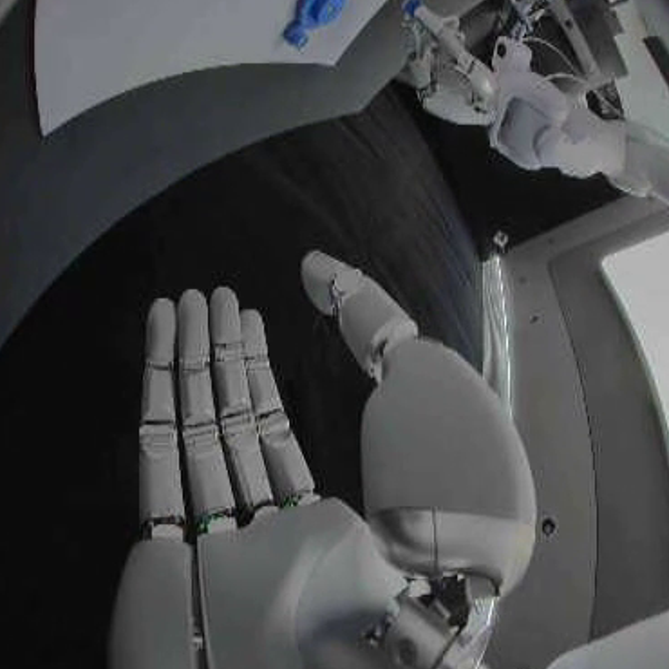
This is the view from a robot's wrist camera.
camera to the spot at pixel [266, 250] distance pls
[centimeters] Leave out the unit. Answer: 70.8
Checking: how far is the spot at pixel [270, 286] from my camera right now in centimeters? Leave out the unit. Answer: 68.5
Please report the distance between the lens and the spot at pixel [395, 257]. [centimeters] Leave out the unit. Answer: 138.9
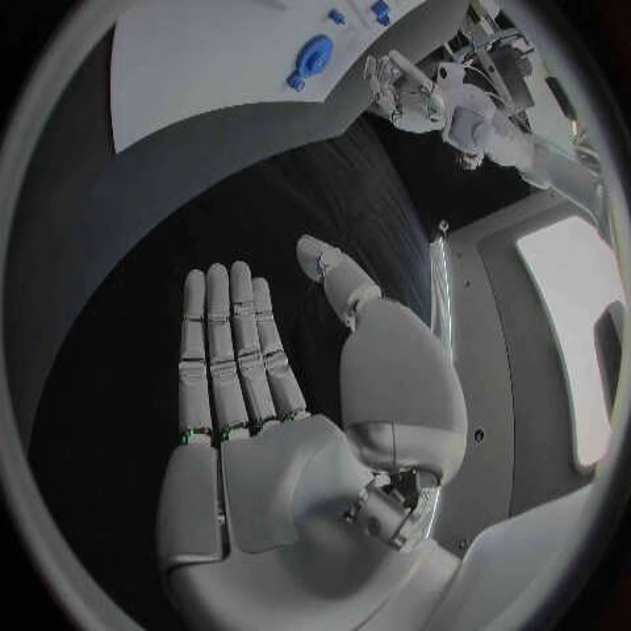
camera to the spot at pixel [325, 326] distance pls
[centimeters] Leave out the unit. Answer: 79.0
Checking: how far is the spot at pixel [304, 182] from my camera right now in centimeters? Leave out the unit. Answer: 93.0
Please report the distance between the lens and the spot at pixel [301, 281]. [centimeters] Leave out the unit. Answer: 75.0
